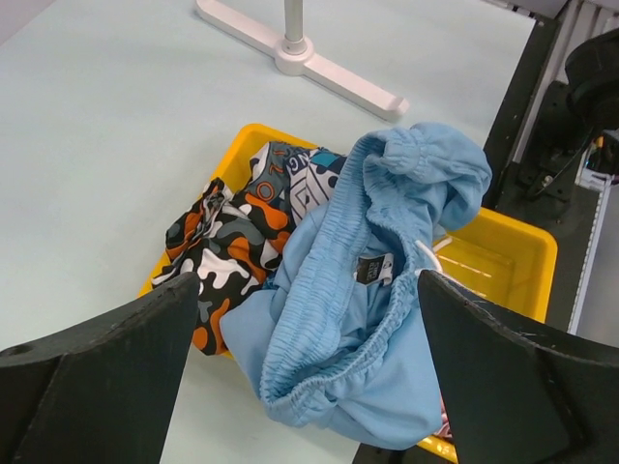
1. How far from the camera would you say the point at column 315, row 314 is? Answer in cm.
Somewhere near 28.1 cm.
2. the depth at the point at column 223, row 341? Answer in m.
0.331 m from the camera.
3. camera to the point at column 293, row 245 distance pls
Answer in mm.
That's 342 mm.
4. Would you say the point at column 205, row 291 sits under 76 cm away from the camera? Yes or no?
yes
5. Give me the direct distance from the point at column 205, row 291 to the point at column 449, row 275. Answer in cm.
I get 27.5 cm.
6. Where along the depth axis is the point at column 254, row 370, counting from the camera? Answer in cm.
Depth: 28.8 cm.
